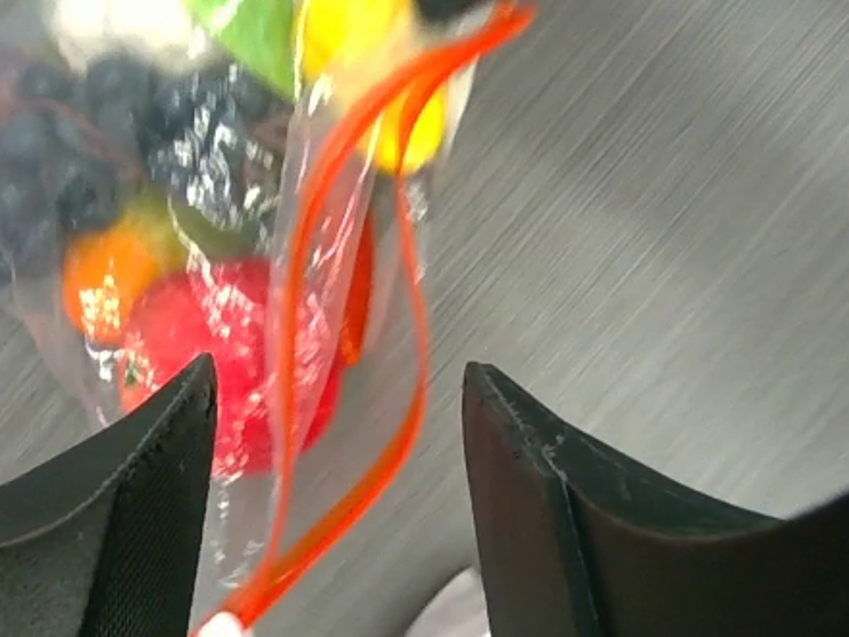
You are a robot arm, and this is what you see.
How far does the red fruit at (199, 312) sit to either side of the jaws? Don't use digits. Five centimetres left
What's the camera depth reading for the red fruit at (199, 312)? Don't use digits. Twenty-seven centimetres
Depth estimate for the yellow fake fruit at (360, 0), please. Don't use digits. Twenty-five centimetres
